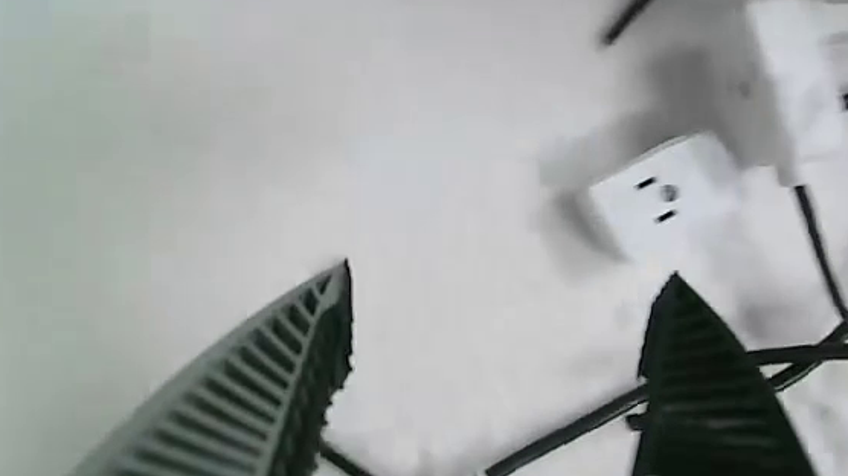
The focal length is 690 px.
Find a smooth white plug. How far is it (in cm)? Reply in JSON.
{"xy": [642, 209], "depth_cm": 25.1}
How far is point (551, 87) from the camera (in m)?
0.270
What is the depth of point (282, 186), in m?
0.278
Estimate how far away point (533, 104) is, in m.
0.270
